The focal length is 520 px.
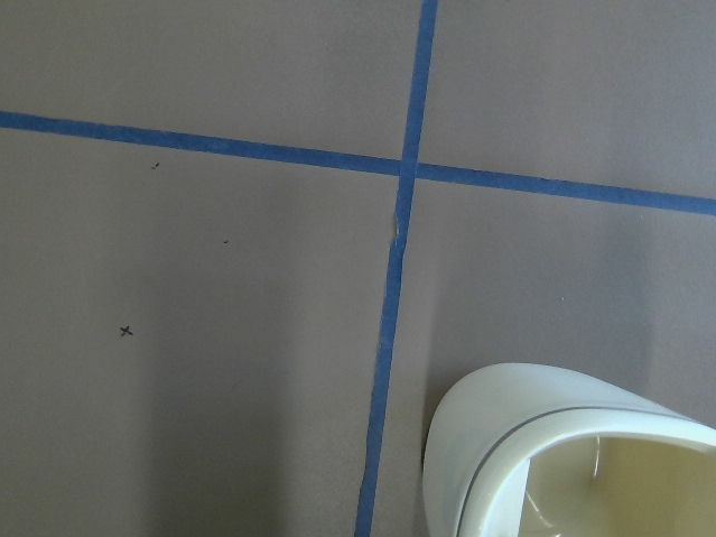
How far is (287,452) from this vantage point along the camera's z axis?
0.339 meters

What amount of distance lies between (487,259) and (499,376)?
7.5 centimetres

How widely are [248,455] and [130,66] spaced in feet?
0.855

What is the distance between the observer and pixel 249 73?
0.329 m

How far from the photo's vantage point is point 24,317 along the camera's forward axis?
1.090 ft

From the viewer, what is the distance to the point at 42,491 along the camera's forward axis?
1.105ft

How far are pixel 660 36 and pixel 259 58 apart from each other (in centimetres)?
26.0

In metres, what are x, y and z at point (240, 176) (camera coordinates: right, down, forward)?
(-0.075, -0.059, 0.331)

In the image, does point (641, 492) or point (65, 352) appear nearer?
point (641, 492)

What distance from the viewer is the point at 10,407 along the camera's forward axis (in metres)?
0.334

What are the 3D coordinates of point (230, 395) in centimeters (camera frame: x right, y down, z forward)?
(-8.3, 8.2, 33.7)

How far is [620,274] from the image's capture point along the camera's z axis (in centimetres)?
33.9

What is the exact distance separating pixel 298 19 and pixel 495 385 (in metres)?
0.256

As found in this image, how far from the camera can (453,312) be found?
13.28 inches

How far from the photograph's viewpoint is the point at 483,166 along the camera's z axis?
334 millimetres

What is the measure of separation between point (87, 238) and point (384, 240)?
190 millimetres

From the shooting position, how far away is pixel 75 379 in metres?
0.334

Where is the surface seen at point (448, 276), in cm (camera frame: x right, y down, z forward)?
(5.9, 0.5, 33.6)

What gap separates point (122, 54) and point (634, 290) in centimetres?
36.3
